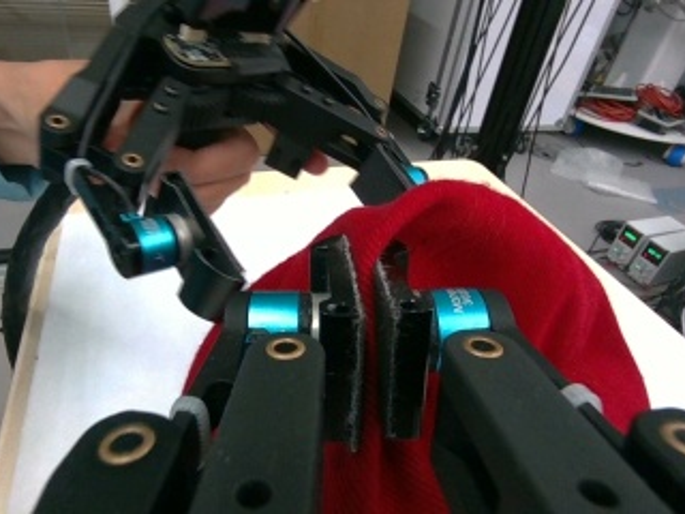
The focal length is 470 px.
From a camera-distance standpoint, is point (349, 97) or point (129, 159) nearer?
point (129, 159)

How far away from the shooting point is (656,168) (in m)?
2.45

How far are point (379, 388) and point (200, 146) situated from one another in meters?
0.15

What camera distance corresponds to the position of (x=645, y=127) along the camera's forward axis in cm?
248.9

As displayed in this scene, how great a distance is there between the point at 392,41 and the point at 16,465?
1.89m

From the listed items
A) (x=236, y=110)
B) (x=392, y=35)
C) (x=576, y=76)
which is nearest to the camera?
(x=236, y=110)

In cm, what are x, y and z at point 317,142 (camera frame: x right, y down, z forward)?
(-1.1, -4.8, 19.6)

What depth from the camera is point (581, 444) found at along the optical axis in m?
0.05

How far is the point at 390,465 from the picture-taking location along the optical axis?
94 millimetres

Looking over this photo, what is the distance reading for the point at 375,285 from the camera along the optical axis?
0.305 ft

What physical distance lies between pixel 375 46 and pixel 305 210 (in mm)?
1519

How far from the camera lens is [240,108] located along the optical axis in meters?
0.18

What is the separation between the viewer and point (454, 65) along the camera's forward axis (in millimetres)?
1973

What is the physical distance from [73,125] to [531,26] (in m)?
1.33

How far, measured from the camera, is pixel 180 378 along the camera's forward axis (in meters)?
0.34

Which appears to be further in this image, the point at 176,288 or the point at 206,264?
the point at 176,288

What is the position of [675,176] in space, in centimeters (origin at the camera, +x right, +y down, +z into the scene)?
(162.6, -39.5, 240.5)
